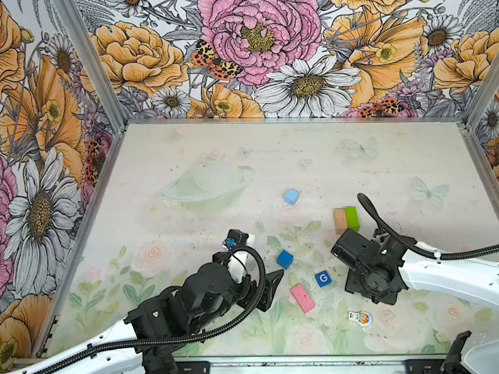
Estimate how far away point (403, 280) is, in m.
0.594
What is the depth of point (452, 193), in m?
1.063
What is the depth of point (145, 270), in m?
0.917
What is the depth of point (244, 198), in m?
1.049
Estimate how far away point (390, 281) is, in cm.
61.1
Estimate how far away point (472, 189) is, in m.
1.072
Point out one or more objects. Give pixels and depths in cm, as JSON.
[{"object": "pink rectangular block", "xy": [300, 294], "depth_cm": 86.0}, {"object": "dark blue cube", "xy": [284, 259], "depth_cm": 91.0}, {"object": "blue letter G block", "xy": [323, 278], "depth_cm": 88.4}]
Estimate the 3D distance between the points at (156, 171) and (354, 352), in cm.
72.5
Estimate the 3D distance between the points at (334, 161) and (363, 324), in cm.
48.9
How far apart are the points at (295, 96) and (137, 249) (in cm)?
65.3
